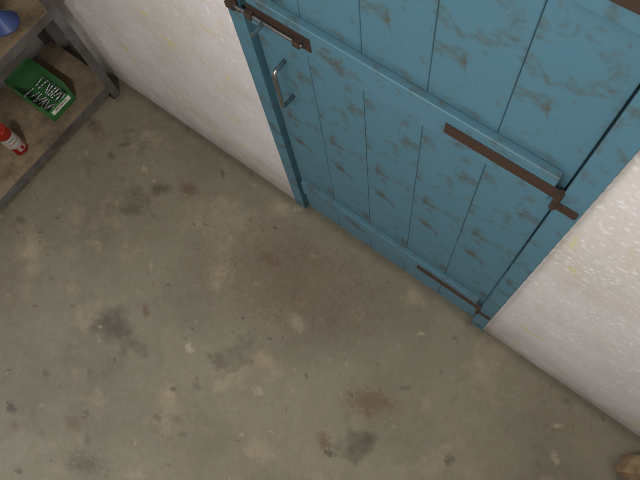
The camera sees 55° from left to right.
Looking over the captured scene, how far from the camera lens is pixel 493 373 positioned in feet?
7.417

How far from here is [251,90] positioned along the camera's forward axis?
180.2 centimetres

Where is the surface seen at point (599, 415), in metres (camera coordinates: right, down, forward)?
(0.997, 0.626, 2.181)

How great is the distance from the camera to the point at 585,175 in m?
1.039

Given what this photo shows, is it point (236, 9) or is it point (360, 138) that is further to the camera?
point (360, 138)

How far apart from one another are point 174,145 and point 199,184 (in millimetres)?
229

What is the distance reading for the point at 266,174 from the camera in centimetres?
252.3

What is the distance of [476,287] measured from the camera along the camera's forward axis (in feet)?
6.552

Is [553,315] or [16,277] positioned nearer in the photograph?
[553,315]

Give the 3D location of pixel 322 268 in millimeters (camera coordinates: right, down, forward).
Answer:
(10, 114, 2451)

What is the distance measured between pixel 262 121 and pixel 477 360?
1.176 metres

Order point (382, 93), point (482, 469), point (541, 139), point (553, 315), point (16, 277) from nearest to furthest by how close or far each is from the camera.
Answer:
point (541, 139) → point (382, 93) → point (553, 315) → point (482, 469) → point (16, 277)

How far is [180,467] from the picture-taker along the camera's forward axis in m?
2.260

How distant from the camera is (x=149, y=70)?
7.763 ft

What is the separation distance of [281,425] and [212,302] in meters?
0.554

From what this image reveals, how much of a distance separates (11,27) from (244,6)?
1281 mm

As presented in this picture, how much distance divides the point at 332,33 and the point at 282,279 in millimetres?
1351

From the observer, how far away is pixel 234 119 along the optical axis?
2.165 meters

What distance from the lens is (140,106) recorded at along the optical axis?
2775mm

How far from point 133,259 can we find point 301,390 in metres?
0.888

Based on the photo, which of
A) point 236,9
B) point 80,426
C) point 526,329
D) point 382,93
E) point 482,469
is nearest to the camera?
point 382,93

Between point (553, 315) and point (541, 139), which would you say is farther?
point (553, 315)

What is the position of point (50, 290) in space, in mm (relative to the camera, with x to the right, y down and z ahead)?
(-1116, 209, 2532)
